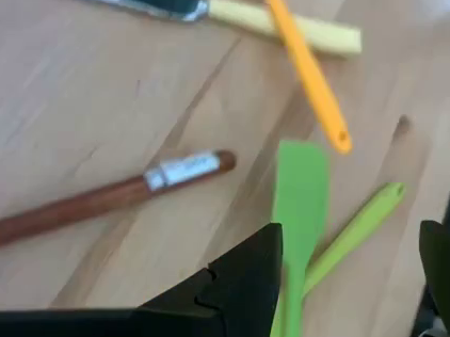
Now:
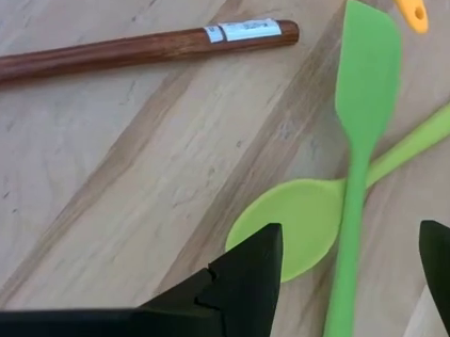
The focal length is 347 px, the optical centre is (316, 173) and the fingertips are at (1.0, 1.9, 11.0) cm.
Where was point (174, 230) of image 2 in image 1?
out of view
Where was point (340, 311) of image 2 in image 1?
out of view
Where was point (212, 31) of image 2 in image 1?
[153, 177]
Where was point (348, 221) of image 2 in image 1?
[288, 333]
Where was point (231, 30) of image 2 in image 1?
[172, 173]
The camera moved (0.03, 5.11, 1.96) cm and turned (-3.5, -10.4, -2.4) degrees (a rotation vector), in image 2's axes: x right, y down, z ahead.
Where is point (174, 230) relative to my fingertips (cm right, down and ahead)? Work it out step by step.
Match in image 1: out of view, so can't triangulate
Depth by eye ≈ 14.5 cm
Right of the camera = (x - centre x) × depth / focal length = (174 - 316) × 14.5 / 347 = -5.9 cm
Down from the camera = (y - centre y) × depth / focal length = (230 - 173) × 14.5 / 347 = 2.4 cm
Offset = (right, down, depth) - fingertips = (-5.9, 2.4, 14.5) - (1.0, 1.9, 11.0) = (-6.9, 0.5, 3.5) cm
Between the fingers? no
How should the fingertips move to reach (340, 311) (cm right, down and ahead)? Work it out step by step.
Match in image 1: out of view, so can't triangulate
Depth by eye ≈ 16.9 cm
Right of the camera = (x - centre x) × depth / focal length = (340 - 316) × 16.9 / 347 = 1.2 cm
Down from the camera = (y - centre y) × depth / focal length = (311 - 173) × 16.9 / 347 = 6.7 cm
Offset = (right, down, depth) - fingertips = (1.2, 6.7, 16.9) - (1.0, 1.9, 11.0) = (0.2, 4.8, 5.9) cm
Between the fingers? no
